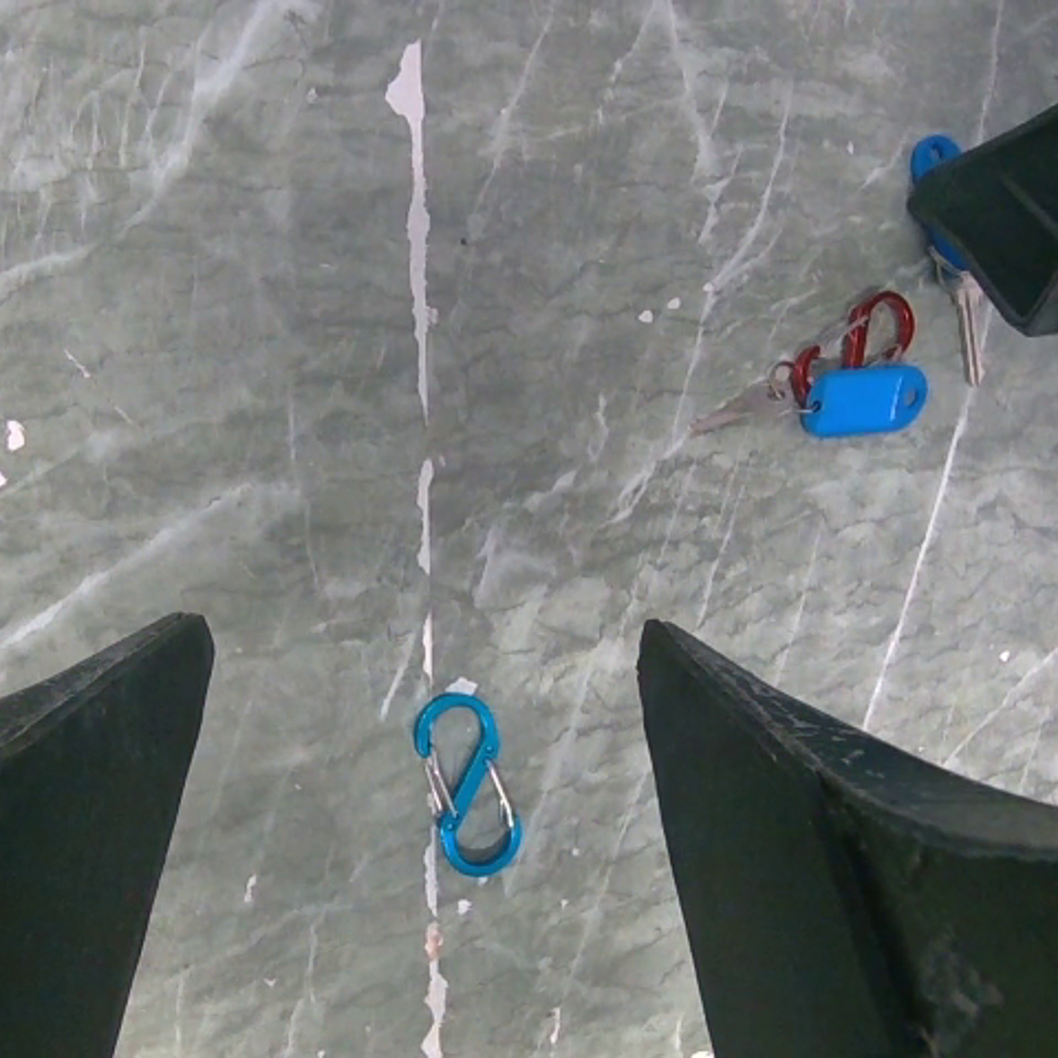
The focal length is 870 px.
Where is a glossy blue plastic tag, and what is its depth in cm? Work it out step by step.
Location: (851, 402)
Edges: (862, 369), (867, 433)
Span in the image = √((867 - 862)² + (433 - 369)²) = 64 px
Physical span ≈ 2.0 cm
Distance = focal length × physical span / span in the image = 870 × 2.0 / 64 = 27.2 cm
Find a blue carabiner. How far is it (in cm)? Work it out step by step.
Location: (455, 803)
Edges: (445, 695), (492, 874)
Span in the image = √((492 - 445)² + (874 - 695)²) = 185 px
Physical span ≈ 5.2 cm
Distance = focal length × physical span / span in the image = 870 × 5.2 / 185 = 24.5 cm
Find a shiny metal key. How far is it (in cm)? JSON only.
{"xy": [763, 397], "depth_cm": 26.8}
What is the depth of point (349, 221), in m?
0.227
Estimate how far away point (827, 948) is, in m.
0.072
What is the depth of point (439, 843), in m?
0.236
